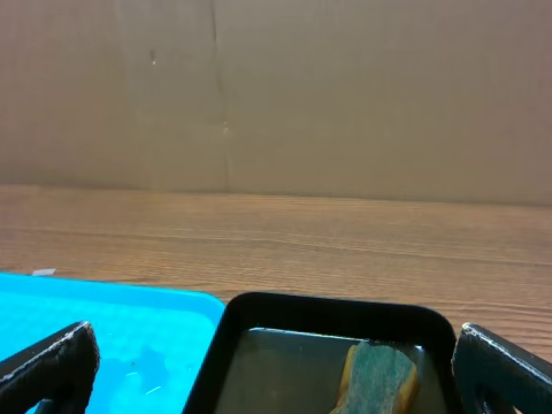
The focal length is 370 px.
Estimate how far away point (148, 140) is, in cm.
64.6
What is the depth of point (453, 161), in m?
0.586
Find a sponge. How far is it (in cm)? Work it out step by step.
Pixel: (377, 389)
Opposite edges: (342, 375), (413, 395)
Apparent size = sqrt((413 - 342)**2 + (395 - 375)**2) = 74 px
Real size ~ 5.1 cm
Depth = focal length * real size / apparent size = 370 * 5.1 / 74 = 25.5 cm
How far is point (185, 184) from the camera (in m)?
0.675
